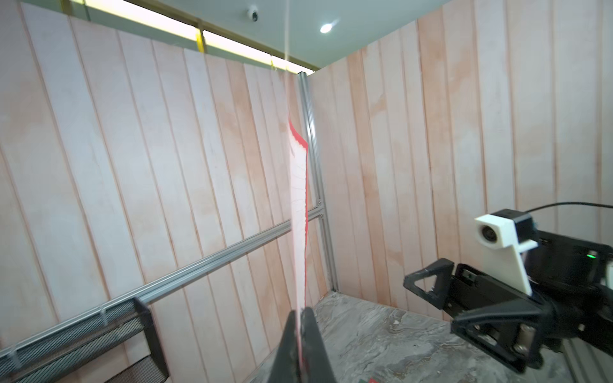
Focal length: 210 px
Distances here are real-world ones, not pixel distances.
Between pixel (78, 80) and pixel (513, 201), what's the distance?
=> About 106.9 centimeters.
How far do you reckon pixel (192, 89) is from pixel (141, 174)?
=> About 25.7 centimeters.
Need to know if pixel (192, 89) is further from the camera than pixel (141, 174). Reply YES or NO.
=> YES.
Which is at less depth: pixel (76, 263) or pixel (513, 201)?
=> Pixel (76, 263).
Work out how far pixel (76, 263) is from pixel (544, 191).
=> About 107.4 centimeters.
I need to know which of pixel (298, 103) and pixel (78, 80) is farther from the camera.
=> Pixel (298, 103).
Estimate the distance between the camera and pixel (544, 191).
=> About 55.6 centimeters.
